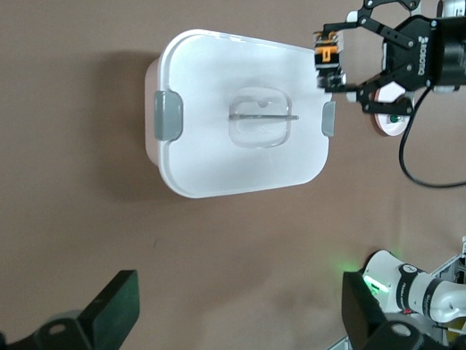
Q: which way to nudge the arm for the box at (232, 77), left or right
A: left
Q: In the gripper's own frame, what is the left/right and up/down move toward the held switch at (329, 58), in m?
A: right 0.091 m; up 0.161 m
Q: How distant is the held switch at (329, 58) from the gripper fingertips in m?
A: approximately 0.321 m
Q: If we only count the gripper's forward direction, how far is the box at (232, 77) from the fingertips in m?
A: approximately 0.359 m
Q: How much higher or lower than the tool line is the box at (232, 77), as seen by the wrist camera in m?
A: up 0.153 m
